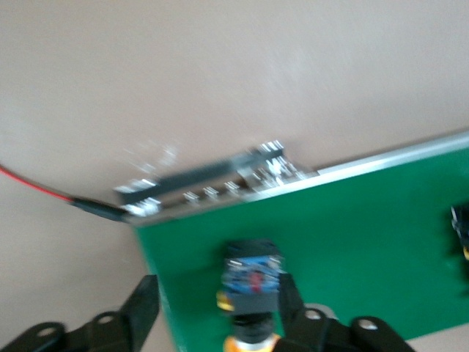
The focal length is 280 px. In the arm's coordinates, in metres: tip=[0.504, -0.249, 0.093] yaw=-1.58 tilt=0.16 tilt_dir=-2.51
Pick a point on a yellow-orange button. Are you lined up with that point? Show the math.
Yellow-orange button: pixel (225, 302)
Going straight down, the gripper lands at: (217, 256)
Offset right in the picture ≈ 0.004 m
Offset up in the picture ≈ -0.020 m
Picture right, in the arm's axes = (cos(yaw), sin(yaw)) = (cos(-1.58), sin(-1.58)) = (-0.009, -1.000)
Picture up, in the arm's axes = (-sin(yaw), cos(yaw)) = (1.000, -0.009)
Move = offset right * picture right + offset up * picture up = 0.004 * (-0.009, -1.000) + (-0.020) * (1.000, -0.009) = (-0.020, -0.004) m
Target = tip + move = (0.504, -0.249) + (-0.020, -0.004) = (0.484, -0.253) m
Length of the move = sqrt((-0.020)^2 + (-0.004)^2) = 0.02040 m
Lined up (within 0.02 m)? 0.02040 >= 0.02, so no
